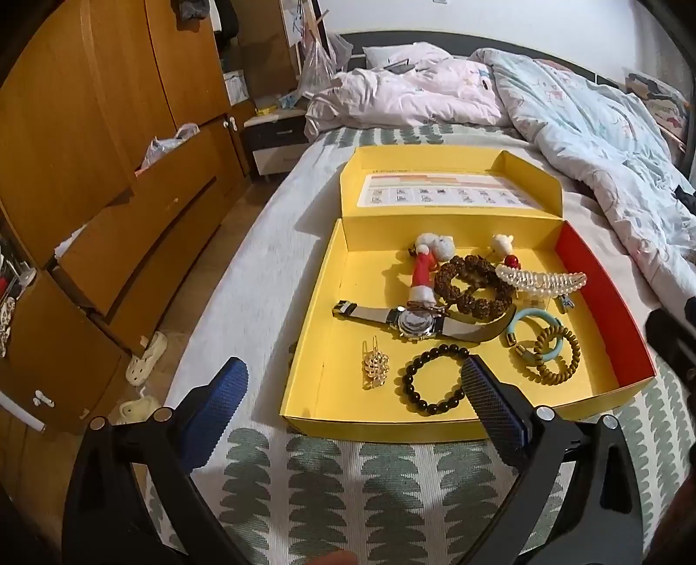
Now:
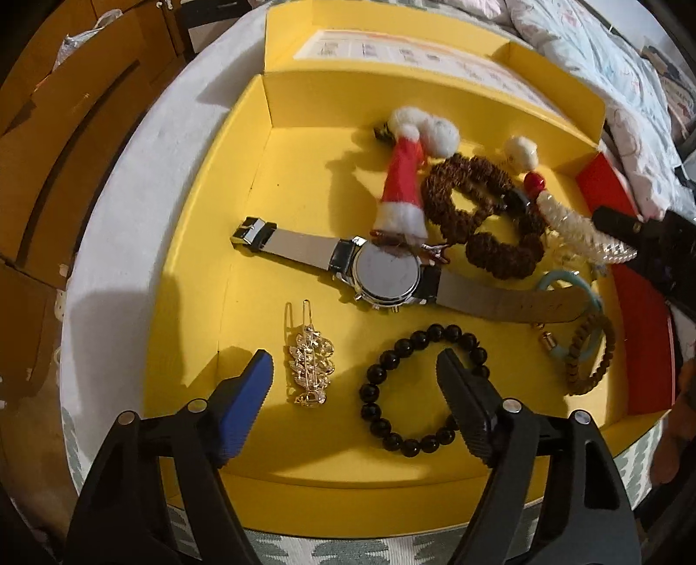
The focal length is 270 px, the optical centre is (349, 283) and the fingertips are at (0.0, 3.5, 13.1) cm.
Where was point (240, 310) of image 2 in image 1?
[338, 345]
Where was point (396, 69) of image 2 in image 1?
[416, 210]
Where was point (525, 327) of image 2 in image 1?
[502, 344]
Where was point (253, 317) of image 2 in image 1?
[346, 348]
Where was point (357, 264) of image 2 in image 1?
[400, 319]
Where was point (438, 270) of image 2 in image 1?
[443, 318]
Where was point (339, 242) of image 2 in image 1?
[390, 310]
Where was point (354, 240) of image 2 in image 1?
[398, 309]
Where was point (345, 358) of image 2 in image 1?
[394, 364]
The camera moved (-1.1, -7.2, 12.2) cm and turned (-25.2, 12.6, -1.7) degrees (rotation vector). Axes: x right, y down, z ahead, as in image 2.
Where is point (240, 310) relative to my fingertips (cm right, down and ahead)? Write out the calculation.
Same point in image 1: (338, 345)
Lens distortion: small
Corrected for the turn = (338, 345) rotated by (25.2, -12.6, 1.7) degrees = (276, 223)
Parallax in y = 223 - 310 = -87 px
Pixels from centre = 223 - 283 = -60 px
Depth = (focal length * move down - pixels from centre * move ahead) / parallax = (270 * (-7.2) - (-60) * 12.2) / (-87) = (-1944 - (-732)) / (-87) = -1212 / (-87) = 13.9 cm
Right of the camera ~ -5.9 cm
Down from the camera ~ 1.5 cm
From the fingertips = (right, down, depth) - fingertips = (-5.9, 1.5, 13.9) - (0.0, 3.5, 13.1) = (-5.9, -2.0, 0.8) cm
Would closing now pinch that exact spot? no
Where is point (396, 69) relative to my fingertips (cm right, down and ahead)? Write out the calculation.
Same point in image 1: (416, 210)
Lens distortion: too large to triangulate
Estimated depth ~ 15.2 cm
Right of the camera ~ 3.5 cm
Down from the camera ~ -16.0 cm
From the fingertips = (right, down, depth) - fingertips = (3.5, -16.0, 15.2) - (0.0, 3.5, 13.1) = (3.5, -19.5, 2.1) cm
Would closing now pinch that exact spot? no
